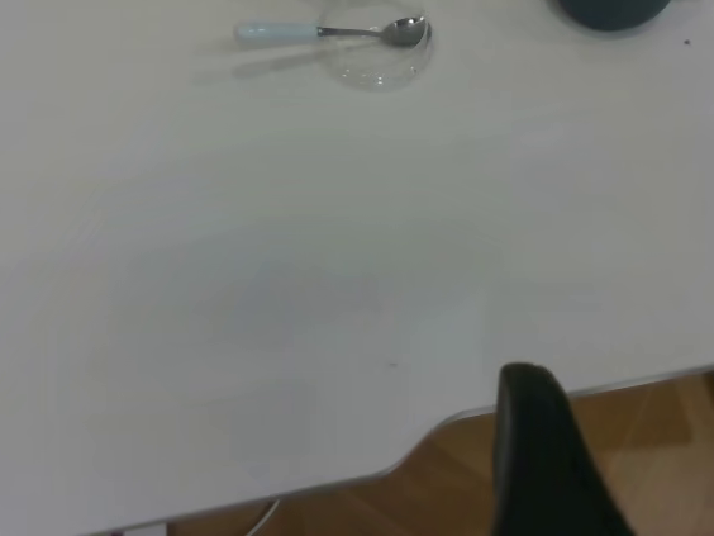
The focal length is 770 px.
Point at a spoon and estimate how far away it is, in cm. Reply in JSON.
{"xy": [405, 32], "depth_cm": 58.9}
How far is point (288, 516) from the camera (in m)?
1.342
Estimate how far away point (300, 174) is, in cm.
54.1
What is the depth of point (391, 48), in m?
0.587
